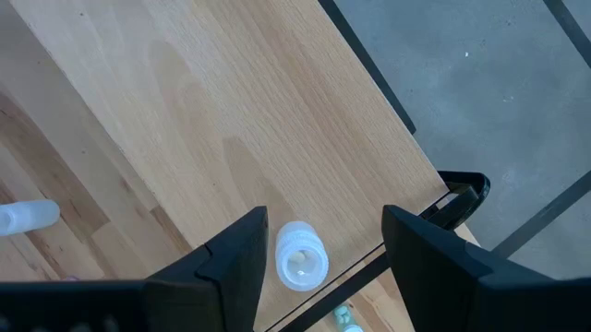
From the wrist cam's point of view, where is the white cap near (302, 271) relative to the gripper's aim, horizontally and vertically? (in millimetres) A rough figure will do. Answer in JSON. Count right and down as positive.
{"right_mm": -10, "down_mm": 68}
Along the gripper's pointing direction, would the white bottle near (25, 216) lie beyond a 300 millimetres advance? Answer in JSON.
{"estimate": false}
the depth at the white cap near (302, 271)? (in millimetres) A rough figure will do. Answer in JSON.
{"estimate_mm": 182}
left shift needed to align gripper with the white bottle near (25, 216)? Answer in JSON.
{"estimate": true}
